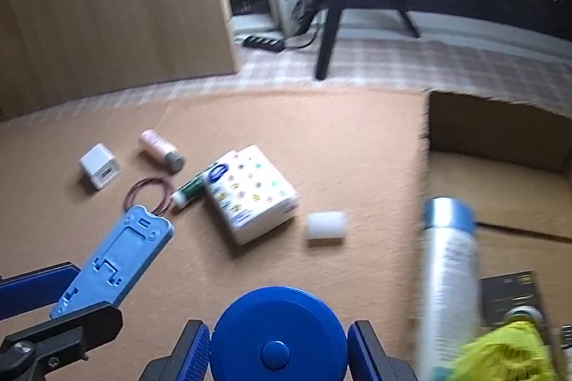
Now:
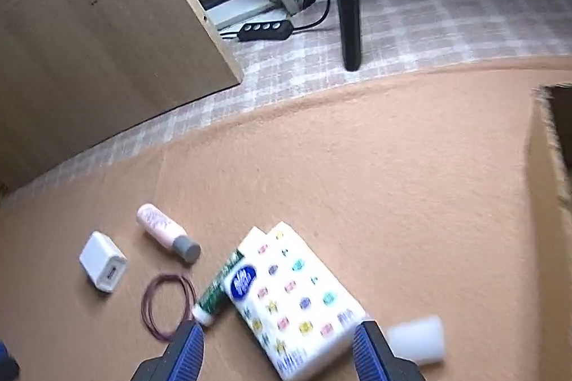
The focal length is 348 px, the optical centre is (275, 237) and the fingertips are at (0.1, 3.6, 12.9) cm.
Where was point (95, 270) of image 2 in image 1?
[93, 168]
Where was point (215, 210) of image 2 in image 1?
[202, 142]
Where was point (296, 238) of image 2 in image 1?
[260, 153]
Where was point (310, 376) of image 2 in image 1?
[251, 236]
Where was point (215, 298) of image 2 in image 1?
[192, 188]
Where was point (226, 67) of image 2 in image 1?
[231, 60]
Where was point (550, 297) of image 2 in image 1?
[416, 213]
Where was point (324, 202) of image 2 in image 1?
[280, 147]
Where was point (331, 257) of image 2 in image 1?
[280, 169]
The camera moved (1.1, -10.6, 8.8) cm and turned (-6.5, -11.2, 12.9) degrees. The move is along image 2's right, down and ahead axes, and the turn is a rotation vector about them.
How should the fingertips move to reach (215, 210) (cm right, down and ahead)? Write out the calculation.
In image 1: (202, 142)
Lens distortion: small
Corrected for the turn = (202, 142) rotated by (6.5, 11.2, -12.9) degrees = (245, 113)
Shift in y = 113 − 210 = -97 px
Pixels from centre = 113 − 237 = -124 px
Depth = (focal length × move down − pixels from centre × move ahead) ÷ shift = (348 × (-10.6) − (-124) × 8.8) ÷ (-97) = (-3688.8 − (-1091.2)) ÷ (-97) = -2597.6 ÷ (-97) = 26.8 cm
Right of the camera = (x − centre x) × depth ÷ focal length = (215 − 275) × 26.8 ÷ 348 = -4.6 cm
Down from the camera = (y − centre y) × depth ÷ focal length = (210 − 237) × 26.8 ÷ 348 = -2.1 cm
Offset = (right, down, depth) − fingertips = (-4.6, -2.1, 26.8) − (0.1, 3.6, 12.9) = (-4.7, -5.7, 13.9) cm
Would closing now pinch that exact spot? no
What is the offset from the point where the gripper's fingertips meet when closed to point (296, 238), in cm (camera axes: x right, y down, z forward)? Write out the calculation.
In image 1: (260, 153)
Lens distortion: small
Corrected for the turn = (260, 153) rotated by (6.5, 11.2, -12.9) degrees = (305, 107)
Shift in y = 107 − 238 = -131 px
Pixels from centre = 107 − 237 = -130 px
Depth = (focal length × move down − pixels from centre × move ahead) ÷ shift = (348 × (-10.6) − (-130) × 8.8) ÷ (-131) = (-3688.8 − (-1144)) ÷ (-131) = -2544.8 ÷ (-131) = 19.4 cm
Right of the camera = (x − centre x) × depth ÷ focal length = (296 − 275) × 19.4 ÷ 348 = 1.2 cm
Down from the camera = (y − centre y) × depth ÷ focal length = (238 − 237) × 19.4 ÷ 348 = 0.1 cm
Offset = (right, down, depth) − fingertips = (1.2, 0.1, 19.4) − (0.1, 3.6, 12.9) = (1.1, -3.5, 6.5) cm
Would closing now pinch that exact spot? no
